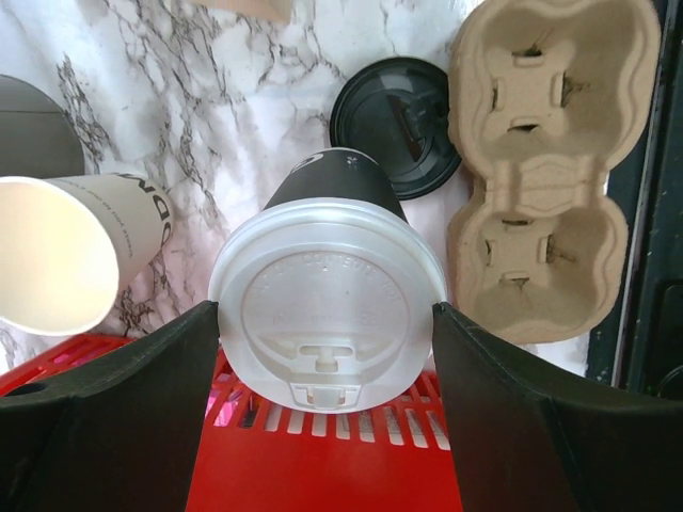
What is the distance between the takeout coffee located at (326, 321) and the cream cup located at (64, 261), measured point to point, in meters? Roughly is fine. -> Somewhere around 0.17 m.
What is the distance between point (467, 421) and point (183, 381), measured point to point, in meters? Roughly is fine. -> Somewhere around 0.08 m.
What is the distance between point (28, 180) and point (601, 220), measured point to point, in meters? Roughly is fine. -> Somewhere around 0.32 m.
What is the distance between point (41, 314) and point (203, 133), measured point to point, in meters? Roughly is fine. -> Somewhere around 0.16 m.
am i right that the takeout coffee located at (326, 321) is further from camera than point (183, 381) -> Yes
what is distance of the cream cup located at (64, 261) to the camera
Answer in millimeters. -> Around 230 mm.
